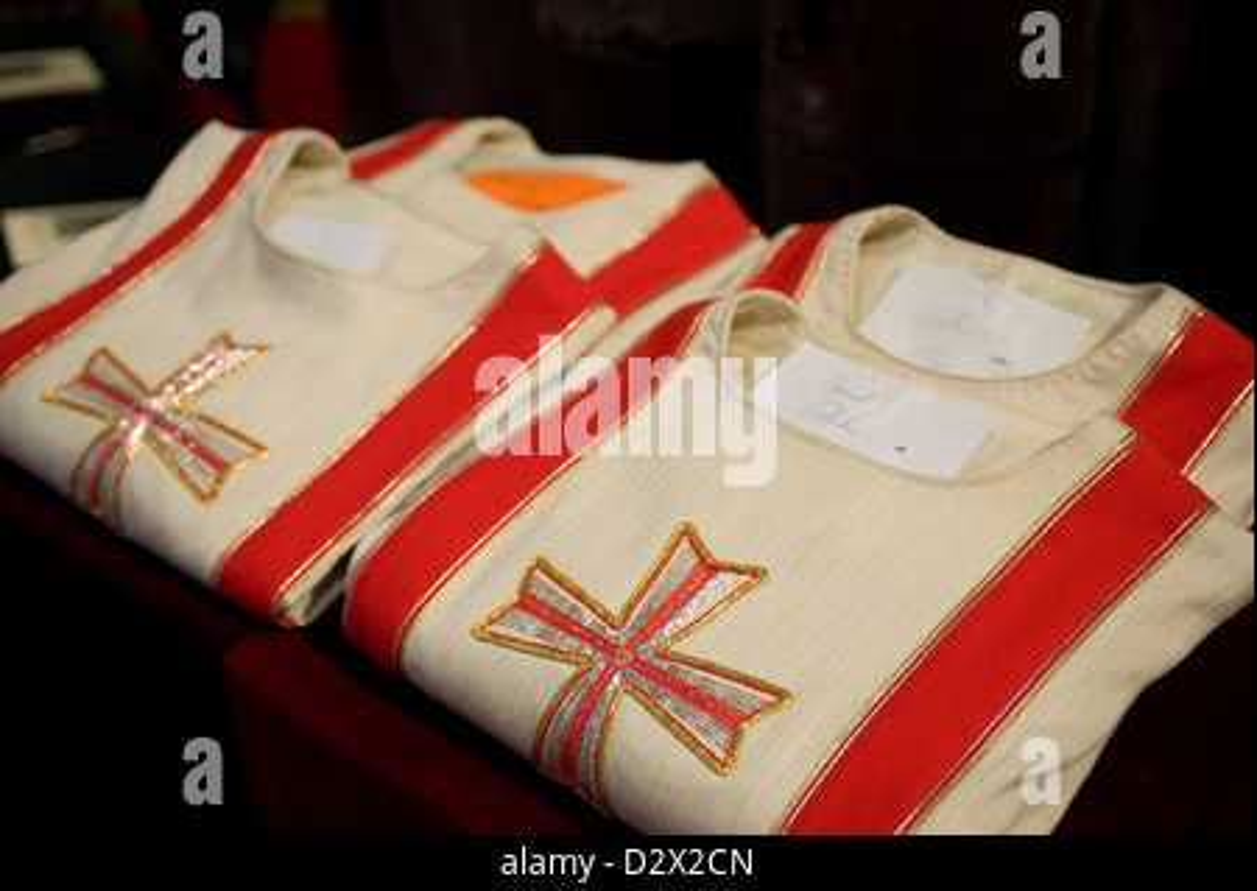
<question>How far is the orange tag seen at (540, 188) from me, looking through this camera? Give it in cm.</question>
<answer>~119.5 centimeters.</answer>
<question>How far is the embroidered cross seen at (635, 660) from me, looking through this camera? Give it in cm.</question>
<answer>~87.5 centimeters.</answer>
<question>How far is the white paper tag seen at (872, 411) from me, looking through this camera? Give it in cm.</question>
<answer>~94.9 centimeters.</answer>
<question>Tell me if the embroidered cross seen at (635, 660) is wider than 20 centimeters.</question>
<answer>No.</answer>
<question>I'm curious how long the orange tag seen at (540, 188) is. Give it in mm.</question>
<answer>~90 millimeters.</answer>
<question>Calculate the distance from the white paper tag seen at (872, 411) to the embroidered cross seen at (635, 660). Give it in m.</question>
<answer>~0.171 meters.</answer>
